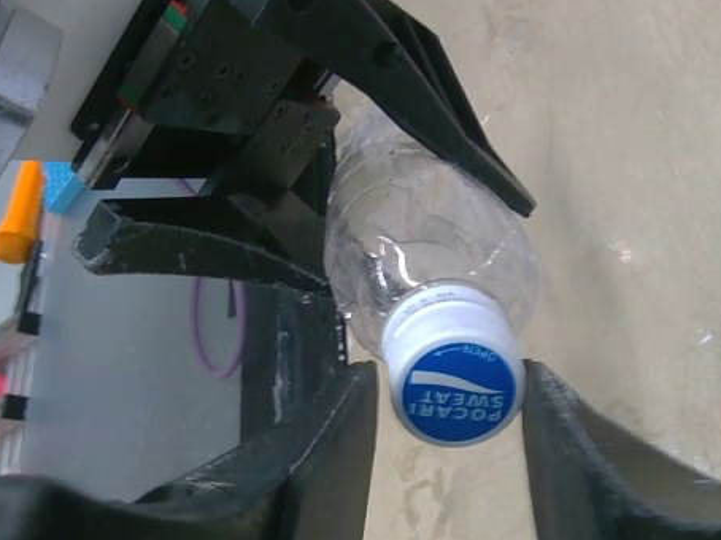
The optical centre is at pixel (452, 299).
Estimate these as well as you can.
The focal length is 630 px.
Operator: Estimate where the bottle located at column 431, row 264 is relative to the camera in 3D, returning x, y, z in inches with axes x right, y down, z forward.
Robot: (-0.2, -0.3, 6.3)
